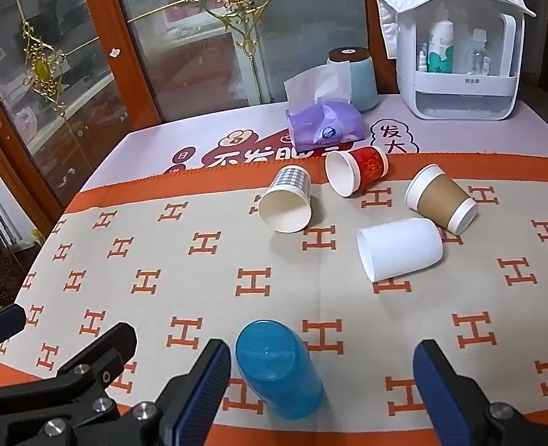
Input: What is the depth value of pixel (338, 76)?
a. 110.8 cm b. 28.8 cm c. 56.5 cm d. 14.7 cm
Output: c. 56.5 cm
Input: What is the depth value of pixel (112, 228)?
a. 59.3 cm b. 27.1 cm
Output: a. 59.3 cm
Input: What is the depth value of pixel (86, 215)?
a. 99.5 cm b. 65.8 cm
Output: b. 65.8 cm
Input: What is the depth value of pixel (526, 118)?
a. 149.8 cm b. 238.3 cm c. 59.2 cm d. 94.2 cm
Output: c. 59.2 cm
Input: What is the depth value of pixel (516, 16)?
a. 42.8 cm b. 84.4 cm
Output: a. 42.8 cm
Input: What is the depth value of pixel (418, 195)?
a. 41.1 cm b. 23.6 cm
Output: a. 41.1 cm
